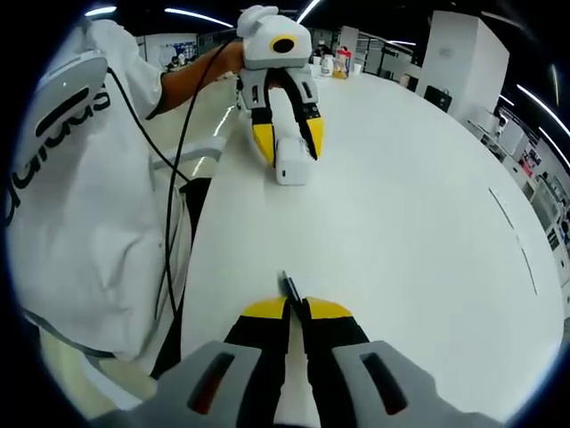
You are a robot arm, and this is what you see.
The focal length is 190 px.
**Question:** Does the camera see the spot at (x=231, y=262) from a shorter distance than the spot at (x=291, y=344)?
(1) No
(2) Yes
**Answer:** 1

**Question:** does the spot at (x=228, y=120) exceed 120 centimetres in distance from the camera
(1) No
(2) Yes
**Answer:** 2

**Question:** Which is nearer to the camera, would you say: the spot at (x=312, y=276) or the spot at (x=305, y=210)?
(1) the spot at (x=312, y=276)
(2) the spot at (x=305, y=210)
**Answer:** 1

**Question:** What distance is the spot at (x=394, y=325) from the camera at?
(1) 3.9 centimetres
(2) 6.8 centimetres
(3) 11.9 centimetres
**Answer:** 3

